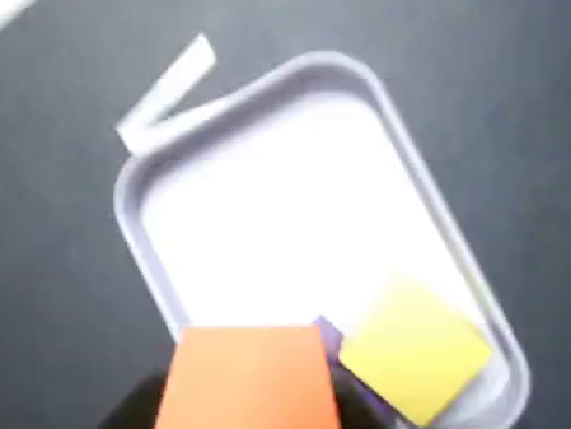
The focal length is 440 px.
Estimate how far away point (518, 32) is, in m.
0.201
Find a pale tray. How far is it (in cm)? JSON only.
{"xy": [139, 201], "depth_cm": 23.5}
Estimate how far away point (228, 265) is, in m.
0.227
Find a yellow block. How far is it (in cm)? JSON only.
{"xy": [415, 351], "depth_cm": 17.2}
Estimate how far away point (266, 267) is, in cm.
22.3
